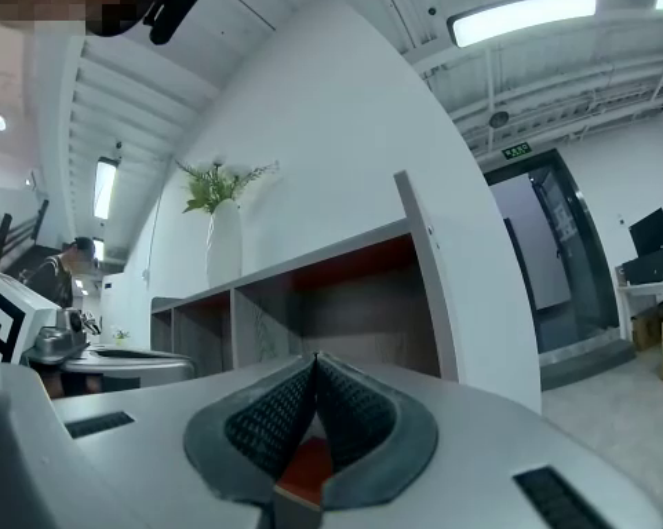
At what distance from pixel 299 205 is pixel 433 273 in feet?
1.092

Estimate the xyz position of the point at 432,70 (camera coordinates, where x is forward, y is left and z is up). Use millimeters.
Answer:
(1215, -855, 1568)

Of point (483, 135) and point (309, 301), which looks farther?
point (483, 135)

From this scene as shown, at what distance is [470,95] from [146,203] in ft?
12.728

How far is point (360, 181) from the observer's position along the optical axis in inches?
13.49

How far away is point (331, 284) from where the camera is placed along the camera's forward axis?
13.40 inches

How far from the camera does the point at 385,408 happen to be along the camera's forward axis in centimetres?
6.6

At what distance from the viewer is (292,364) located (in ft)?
0.316

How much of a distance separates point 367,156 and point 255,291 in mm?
299

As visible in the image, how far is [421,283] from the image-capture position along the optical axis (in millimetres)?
269

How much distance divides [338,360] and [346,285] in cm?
23.3

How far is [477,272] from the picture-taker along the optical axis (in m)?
0.230

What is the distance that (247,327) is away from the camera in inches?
10.99

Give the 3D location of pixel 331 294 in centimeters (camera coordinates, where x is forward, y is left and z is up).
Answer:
(34.5, 0.0, -4.9)

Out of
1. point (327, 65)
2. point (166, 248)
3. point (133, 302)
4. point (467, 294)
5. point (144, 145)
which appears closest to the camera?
point (467, 294)

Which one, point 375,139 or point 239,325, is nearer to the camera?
point 239,325

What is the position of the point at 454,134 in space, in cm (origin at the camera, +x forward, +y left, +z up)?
(26.1, -19.2, 19.7)

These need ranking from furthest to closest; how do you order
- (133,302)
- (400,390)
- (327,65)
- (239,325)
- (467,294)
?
(133,302) → (327,65) → (239,325) → (467,294) → (400,390)

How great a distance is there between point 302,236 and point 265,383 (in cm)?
34.1

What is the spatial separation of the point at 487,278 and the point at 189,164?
58.37 inches

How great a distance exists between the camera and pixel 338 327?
32.8cm

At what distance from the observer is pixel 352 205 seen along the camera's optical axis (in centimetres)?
34.6

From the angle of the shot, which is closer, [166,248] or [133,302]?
[166,248]
